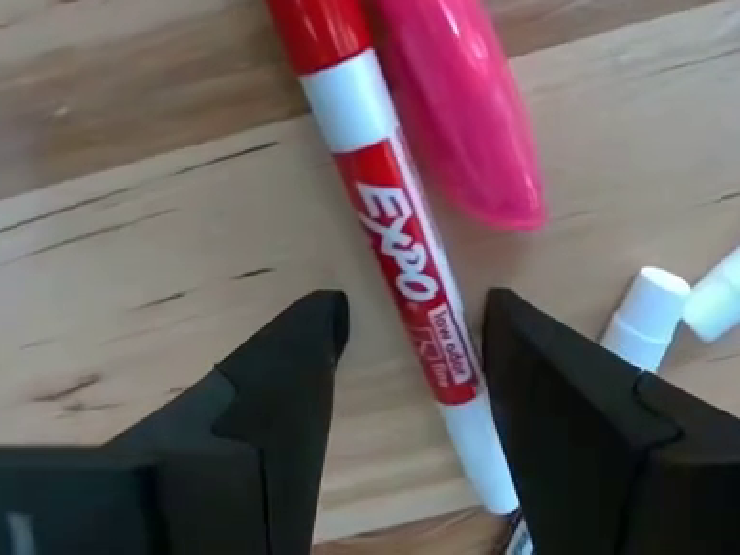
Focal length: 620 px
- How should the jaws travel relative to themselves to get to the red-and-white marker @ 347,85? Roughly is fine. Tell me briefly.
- Shift 1cm left, 4cm up and 1cm back.
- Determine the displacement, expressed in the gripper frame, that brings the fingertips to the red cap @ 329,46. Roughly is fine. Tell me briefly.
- Looks like 1cm left, 5cm up and 1cm back.
